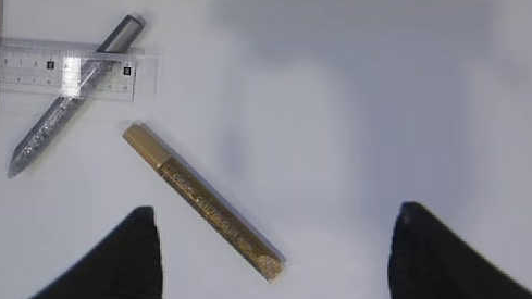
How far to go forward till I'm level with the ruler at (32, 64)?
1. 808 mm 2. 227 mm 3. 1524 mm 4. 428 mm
2
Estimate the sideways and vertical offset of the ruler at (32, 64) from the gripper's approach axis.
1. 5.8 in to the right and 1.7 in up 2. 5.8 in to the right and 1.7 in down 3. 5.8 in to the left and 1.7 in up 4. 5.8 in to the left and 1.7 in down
4
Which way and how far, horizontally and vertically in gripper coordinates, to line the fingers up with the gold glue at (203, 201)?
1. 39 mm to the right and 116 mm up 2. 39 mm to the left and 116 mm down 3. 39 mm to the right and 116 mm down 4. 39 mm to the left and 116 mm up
2
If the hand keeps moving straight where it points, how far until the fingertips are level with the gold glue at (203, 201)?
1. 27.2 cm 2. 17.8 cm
2
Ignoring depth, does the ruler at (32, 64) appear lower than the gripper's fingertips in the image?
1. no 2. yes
1
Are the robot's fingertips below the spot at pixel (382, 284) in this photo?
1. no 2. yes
1
